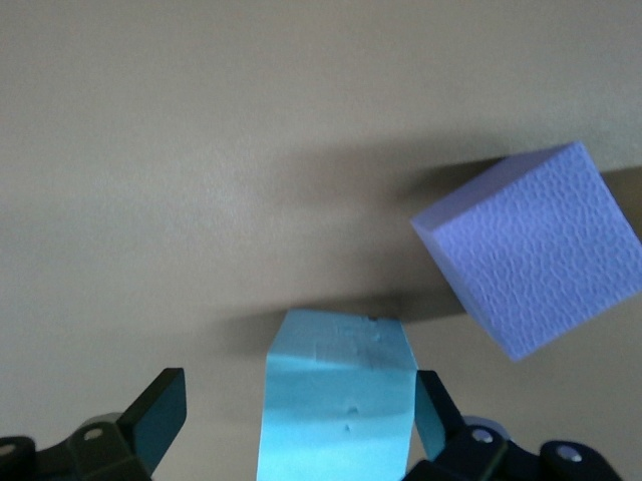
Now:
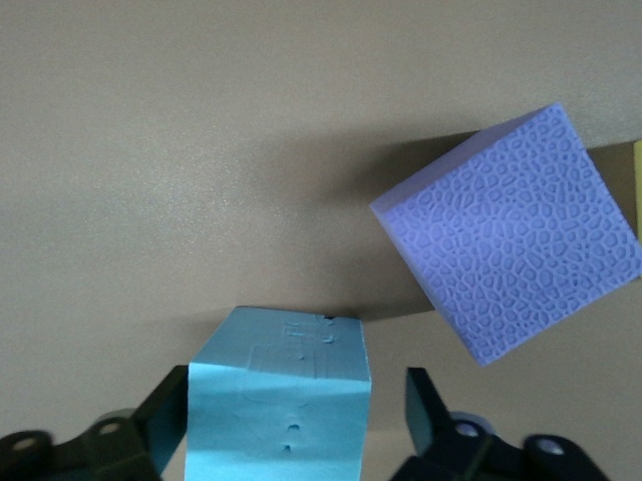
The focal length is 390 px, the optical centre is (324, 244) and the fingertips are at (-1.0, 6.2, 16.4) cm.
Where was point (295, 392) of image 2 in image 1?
[355, 380]
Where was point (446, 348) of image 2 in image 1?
[478, 345]
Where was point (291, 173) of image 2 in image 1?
[327, 183]
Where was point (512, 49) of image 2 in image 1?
[537, 85]
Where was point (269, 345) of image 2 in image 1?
[328, 341]
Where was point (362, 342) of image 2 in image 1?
[406, 340]
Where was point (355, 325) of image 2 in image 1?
[397, 325]
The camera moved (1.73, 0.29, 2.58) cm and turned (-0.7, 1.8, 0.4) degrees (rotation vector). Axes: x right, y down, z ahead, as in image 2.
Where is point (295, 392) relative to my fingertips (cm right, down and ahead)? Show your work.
Match in image 1: (355, 380)
Lens distortion: small
Without the rotation = (355, 380) rotated by (0.7, -1.8, -0.4) degrees = (344, 374)
Shift in x = 344 - 295 = 49 px
Pixels from centre = 344 - 324 = 20 px
Depth = (focal length × move right - pixels from centre × move ahead) / shift = (390 × 1.73 - 20 × 2.58) / 49 = (674.7 - 51.6) / 49 = 623.1 / 49 = 12.7 cm
Right of the camera = (x - centre x) × depth / focal length = (295 - 324) × 12.7 / 390 = -0.9 cm
Down from the camera = (y - centre y) × depth / focal length = (392 - 244) × 12.7 / 390 = 4.8 cm
From the fingertips = (right, down, depth) - fingertips = (-0.9, 4.8, 12.7) - (-1.0, 6.2, 16.4) = (0.1, -1.4, -3.7) cm
Between the fingers? maybe
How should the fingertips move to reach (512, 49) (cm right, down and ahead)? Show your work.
Match in image 1: (537, 85)
Lens distortion: small
Without the rotation = (537, 85) rotated by (0.7, -1.8, -0.4) degrees = (521, 81)
Shift in y = 81 - 49 = 32 px
Pixels from centre = 81 - 244 = -163 px
Depth = (focal length × move down - pixels from centre × move ahead) / shift = (390 × 0.29 - (-163) × 2.58) / 32 = (113.1 - (-420.54)) / 32 = 533.64 / 32 = 16.7 cm
Right of the camera ≈ 8.1 cm
Down from the camera ≈ -8.5 cm
From the fingertips = (right, down, depth) - fingertips = (8.1, -8.5, 16.7) - (-1.0, 6.2, 16.4) = (9.1, -14.7, 0.3) cm
Between the fingers? no
